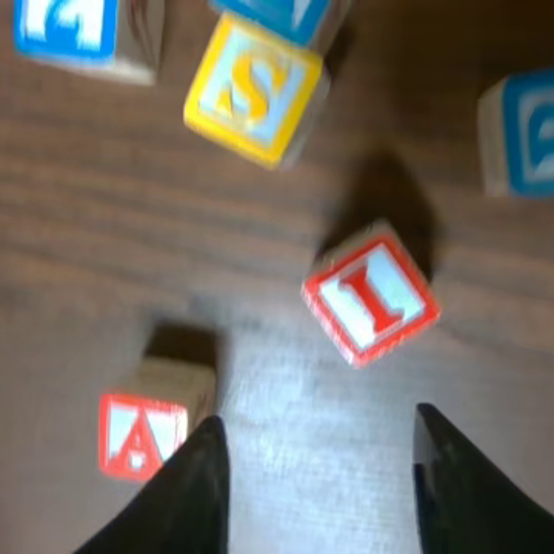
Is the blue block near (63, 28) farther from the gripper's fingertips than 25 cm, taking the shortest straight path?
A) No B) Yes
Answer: A) No
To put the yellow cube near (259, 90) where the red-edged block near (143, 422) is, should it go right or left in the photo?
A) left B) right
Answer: A) left
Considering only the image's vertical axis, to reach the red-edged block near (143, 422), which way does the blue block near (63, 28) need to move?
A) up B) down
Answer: B) down
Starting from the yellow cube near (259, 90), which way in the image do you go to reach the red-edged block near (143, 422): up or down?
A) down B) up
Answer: A) down
